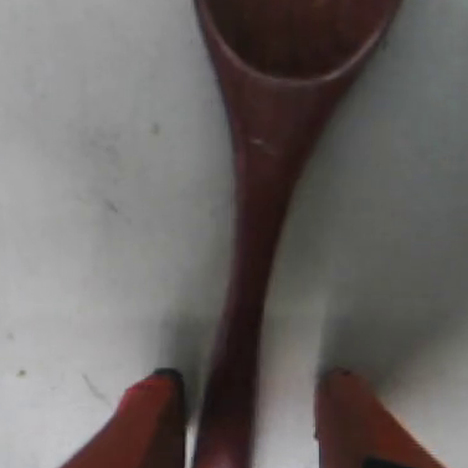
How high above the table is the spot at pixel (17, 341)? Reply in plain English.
Relative to the table, the height of the spot at pixel (17, 341) is 0 millimetres.

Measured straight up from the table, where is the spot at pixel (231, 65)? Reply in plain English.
Relative to the table, the height of the spot at pixel (231, 65) is 16 millimetres.

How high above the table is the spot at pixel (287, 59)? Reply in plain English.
The spot at pixel (287, 59) is 16 millimetres above the table.

